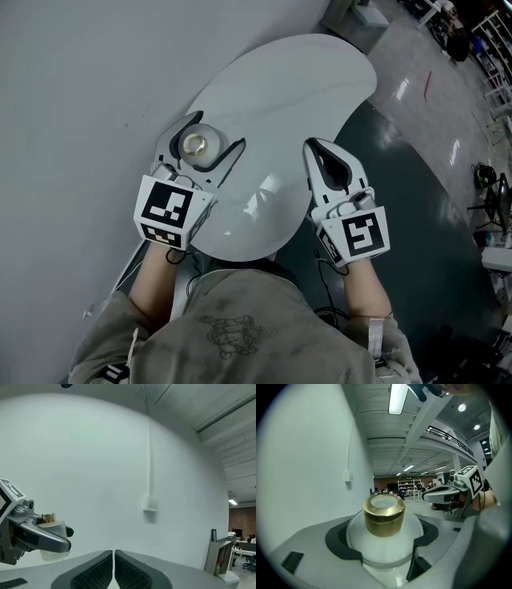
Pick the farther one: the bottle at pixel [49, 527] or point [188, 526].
point [188, 526]
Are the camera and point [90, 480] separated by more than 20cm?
yep
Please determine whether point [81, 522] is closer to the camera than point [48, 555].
nope
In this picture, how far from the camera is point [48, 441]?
46.1cm
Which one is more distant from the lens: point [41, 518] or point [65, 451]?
point [65, 451]
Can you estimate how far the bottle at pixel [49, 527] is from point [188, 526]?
96.5cm
